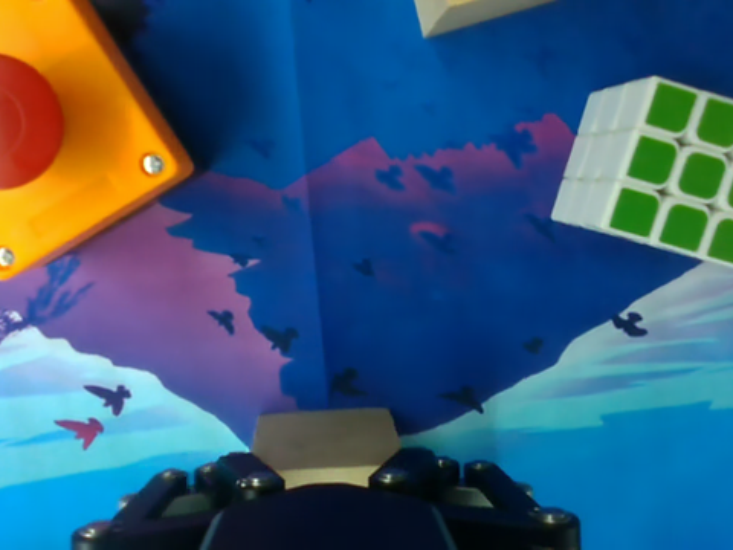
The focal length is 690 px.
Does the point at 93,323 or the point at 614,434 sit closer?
the point at 93,323

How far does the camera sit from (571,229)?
0.989 ft

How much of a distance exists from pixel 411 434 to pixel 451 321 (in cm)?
5.4

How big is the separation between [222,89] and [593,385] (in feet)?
0.676

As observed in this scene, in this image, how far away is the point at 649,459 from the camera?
1.053ft

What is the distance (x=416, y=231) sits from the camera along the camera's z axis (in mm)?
297

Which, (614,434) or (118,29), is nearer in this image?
(118,29)

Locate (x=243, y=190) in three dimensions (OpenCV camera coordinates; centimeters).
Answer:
(-5.2, -3.6, 28.8)

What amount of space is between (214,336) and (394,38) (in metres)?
0.147

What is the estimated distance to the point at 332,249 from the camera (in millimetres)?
295

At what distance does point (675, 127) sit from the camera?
24.2 cm

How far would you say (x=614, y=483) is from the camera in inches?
12.66

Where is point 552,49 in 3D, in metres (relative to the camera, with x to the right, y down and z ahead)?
(0.076, -0.093, 0.288)

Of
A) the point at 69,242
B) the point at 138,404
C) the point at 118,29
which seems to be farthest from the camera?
the point at 138,404

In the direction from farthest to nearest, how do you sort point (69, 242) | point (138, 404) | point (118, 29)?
1. point (138, 404)
2. point (118, 29)
3. point (69, 242)

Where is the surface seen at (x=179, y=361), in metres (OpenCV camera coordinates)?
(-0.082, 0.038, 0.298)

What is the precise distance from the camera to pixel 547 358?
31.0cm

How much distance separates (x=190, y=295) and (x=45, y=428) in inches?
3.43

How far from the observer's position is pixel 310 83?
0.930ft

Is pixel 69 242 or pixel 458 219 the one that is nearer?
pixel 69 242

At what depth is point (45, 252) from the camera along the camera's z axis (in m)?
0.226

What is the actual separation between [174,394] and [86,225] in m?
0.102

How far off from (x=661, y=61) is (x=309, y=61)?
0.146 metres
